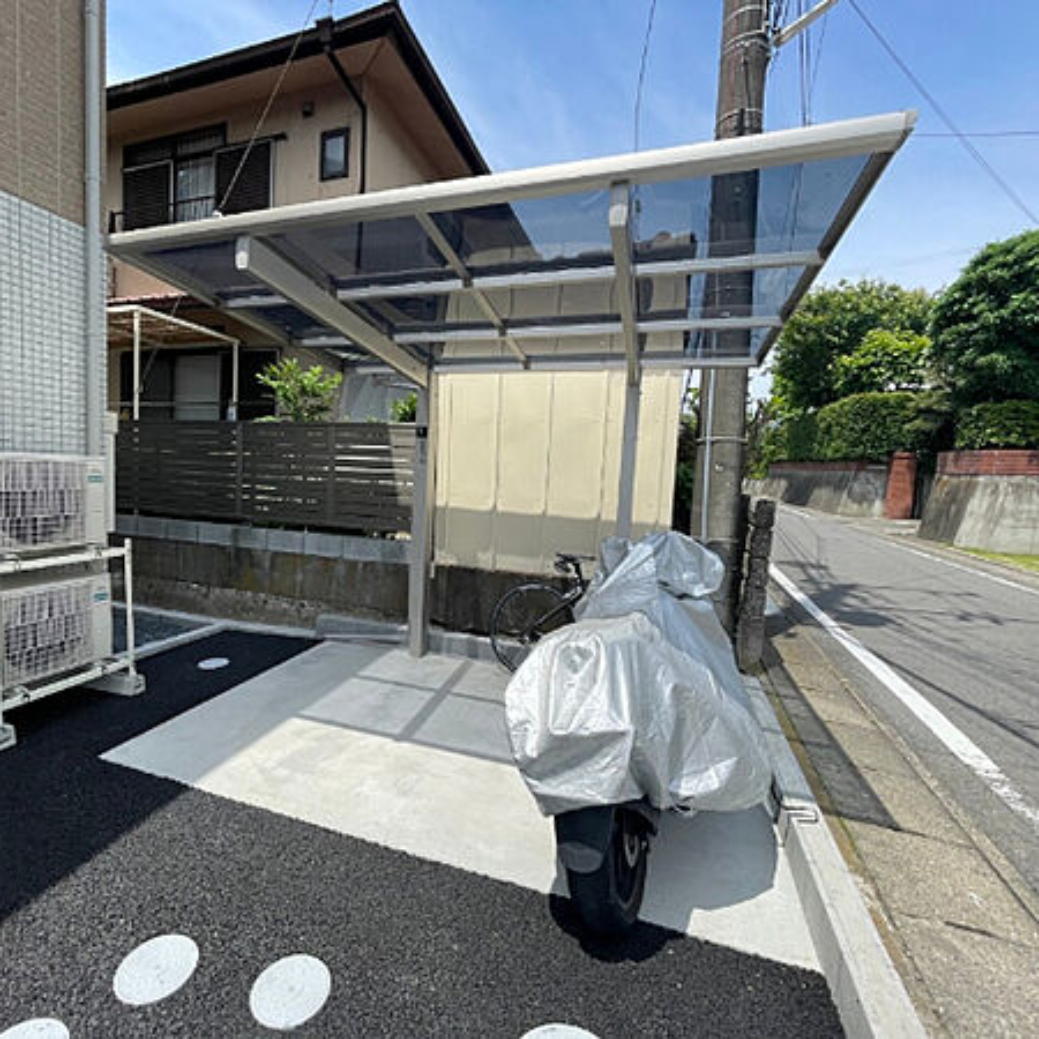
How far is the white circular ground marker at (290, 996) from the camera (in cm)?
175.7
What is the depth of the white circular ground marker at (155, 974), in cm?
181.1
